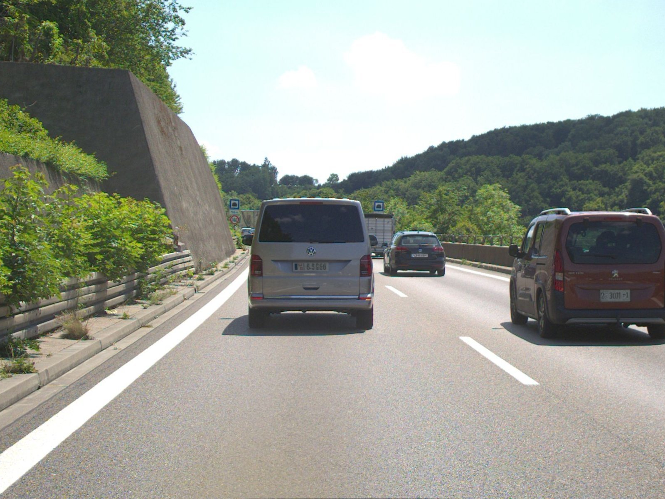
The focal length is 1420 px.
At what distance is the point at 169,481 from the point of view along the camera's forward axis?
851 centimetres

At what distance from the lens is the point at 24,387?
1238 cm

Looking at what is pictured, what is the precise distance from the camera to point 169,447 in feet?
32.5

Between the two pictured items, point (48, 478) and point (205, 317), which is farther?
point (205, 317)

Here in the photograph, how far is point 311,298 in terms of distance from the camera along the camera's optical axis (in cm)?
1996

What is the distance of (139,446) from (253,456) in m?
0.96

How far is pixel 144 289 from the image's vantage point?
26.5 meters

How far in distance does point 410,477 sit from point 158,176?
103ft

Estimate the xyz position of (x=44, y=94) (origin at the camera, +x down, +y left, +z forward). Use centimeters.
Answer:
(-421, 787, 3893)

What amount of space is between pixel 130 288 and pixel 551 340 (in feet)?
25.5

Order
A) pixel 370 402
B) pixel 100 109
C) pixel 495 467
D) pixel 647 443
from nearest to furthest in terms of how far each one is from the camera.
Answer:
pixel 495 467, pixel 647 443, pixel 370 402, pixel 100 109

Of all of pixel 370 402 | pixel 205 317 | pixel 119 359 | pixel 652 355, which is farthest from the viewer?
pixel 205 317

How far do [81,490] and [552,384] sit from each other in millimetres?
7067

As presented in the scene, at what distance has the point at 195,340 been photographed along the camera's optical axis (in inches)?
756

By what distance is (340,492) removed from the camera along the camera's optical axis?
27.0ft

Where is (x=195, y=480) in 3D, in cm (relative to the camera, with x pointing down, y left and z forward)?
(139, 83, 866)

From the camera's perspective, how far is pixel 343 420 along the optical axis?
1150 cm

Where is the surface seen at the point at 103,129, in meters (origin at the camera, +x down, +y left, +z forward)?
(-3.29, 6.30, 39.26)

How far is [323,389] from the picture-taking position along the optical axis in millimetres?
13423

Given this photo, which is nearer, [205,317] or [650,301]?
[650,301]

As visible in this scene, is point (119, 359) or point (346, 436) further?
point (119, 359)

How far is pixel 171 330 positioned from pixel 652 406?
32.0 feet

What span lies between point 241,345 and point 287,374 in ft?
11.5
